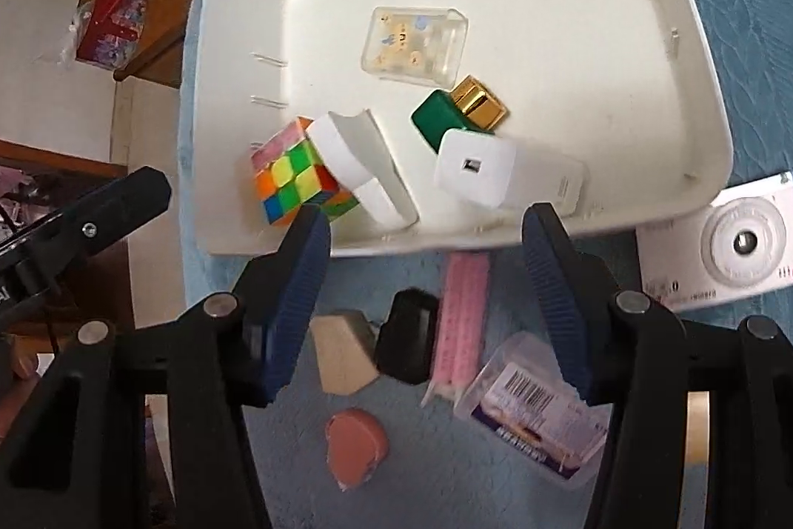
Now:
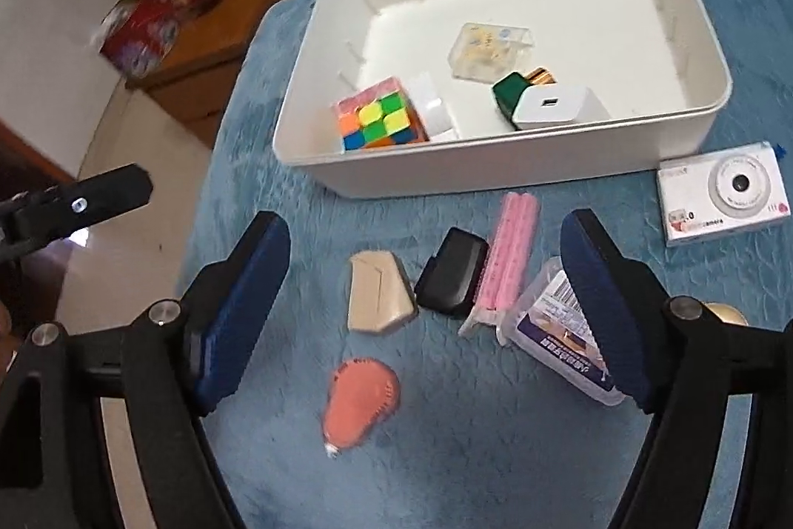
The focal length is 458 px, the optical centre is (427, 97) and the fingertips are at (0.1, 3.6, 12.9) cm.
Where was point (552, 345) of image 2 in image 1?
[507, 435]
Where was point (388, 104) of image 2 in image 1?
[296, 159]
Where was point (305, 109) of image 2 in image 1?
[220, 162]
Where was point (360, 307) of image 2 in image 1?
[328, 371]
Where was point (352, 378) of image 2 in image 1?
[344, 426]
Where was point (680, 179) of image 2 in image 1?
[665, 240]
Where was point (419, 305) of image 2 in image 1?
[381, 372]
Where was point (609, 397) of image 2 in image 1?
[569, 483]
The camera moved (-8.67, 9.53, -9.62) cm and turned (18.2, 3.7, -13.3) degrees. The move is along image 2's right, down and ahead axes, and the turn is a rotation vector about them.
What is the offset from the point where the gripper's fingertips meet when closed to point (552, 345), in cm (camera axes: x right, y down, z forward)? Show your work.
In image 1: (507, 435)
Lens distortion: too large to triangulate
Estimated depth ≈ 22.4 cm
Right of the camera ≈ 7.0 cm
Down from the camera ≈ 13.9 cm
Offset = (right, down, depth) - fingertips = (7.0, 13.9, 22.4) - (0.1, 3.6, 12.9) = (6.9, 10.3, 9.5) cm
Between the fingers? no
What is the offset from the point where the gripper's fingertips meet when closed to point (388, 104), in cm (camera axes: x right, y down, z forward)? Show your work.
In image 1: (296, 159)
Lens distortion: small
Corrected for the turn = (296, 159) rotated by (-18.2, -3.7, 13.3) degrees = (220, 280)
Disparity in y = 280 - 104 = 176 px
Pixels from centre = 280 - 97 = 183 px
Depth = (focal length × move down - pixels from centre × move ahead) / disparity = (458 × 9.53 - 183 × (-9.62)) / 176 = (4364.74 - (-1760.46)) / 176 = 6125.2 / 176 = 34.8 cm
Right of the camera = (x - centre x) × depth / focal length = (388 - 427) × 34.8 / 458 = -3.0 cm
Down from the camera = (y - centre y) × depth / focal length = (104 - 97) × 34.8 / 458 = 0.5 cm
Offset = (right, down, depth) - fingertips = (-3.0, 0.5, 34.8) - (0.1, 3.6, 12.9) = (-3.1, -3.1, 21.9) cm
Between the fingers? no
